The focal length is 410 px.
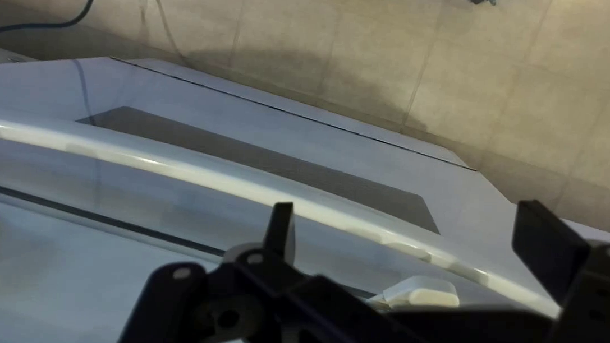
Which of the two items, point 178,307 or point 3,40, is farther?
point 3,40

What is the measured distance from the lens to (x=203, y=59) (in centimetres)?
106.3

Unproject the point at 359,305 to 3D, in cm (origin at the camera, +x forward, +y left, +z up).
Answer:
(8.9, -1.2, -2.9)

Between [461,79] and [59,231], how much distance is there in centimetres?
97.7

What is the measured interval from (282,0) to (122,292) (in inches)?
36.30

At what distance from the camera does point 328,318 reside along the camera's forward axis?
3.36 inches

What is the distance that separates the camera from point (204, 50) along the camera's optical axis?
41.61 inches

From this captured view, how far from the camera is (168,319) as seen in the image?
0.094 m

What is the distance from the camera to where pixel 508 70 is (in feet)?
3.283

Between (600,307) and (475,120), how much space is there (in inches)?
41.19

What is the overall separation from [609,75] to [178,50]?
1.077 m

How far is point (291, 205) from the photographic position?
153 millimetres

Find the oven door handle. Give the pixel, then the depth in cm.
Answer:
(237, 185), 28.4 cm

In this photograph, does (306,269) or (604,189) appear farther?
(604,189)

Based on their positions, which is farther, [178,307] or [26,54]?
[26,54]

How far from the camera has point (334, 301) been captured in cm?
9.1

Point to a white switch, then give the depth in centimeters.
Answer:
(424, 291), 24.8 centimeters

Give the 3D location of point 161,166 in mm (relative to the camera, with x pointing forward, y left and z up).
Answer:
(284, 96, 4)

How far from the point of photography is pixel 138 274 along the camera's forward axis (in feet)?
0.774
